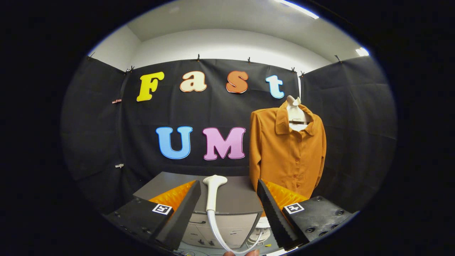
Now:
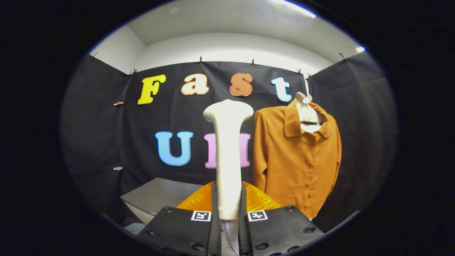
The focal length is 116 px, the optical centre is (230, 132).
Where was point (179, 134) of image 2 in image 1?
[179, 129]
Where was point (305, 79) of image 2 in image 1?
[299, 76]
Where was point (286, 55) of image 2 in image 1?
[281, 53]
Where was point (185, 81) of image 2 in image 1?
[183, 79]
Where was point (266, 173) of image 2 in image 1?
[260, 164]
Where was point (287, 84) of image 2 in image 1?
[280, 82]
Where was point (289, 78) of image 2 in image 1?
[282, 76]
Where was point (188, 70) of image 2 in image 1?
[186, 67]
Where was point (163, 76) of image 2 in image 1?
[161, 73]
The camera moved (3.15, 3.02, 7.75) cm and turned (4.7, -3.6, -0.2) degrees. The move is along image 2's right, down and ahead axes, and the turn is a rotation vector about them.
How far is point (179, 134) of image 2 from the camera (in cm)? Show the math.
In image 1: (179, 129)
Lens distortion: small
With the camera's turn undone = (179, 129) rotated by (-4.7, 3.6, 0.2) degrees = (187, 138)
Parallax in x = 187 − 179 = 8 px, too small to triangulate
Estimated depth ≈ 84.2 cm
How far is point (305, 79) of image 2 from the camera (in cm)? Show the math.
In image 1: (299, 76)
Lens distortion: too large to triangulate
Estimated depth ≈ 104.8 cm
